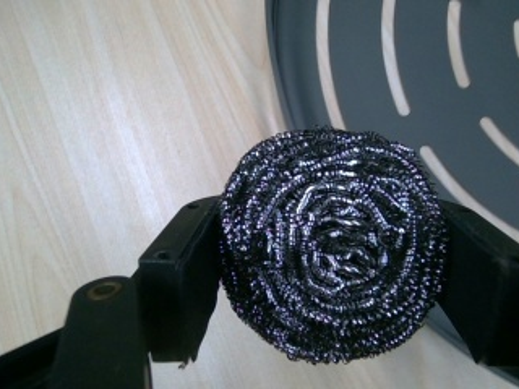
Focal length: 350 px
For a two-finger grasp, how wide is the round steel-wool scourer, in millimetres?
About 52 mm.
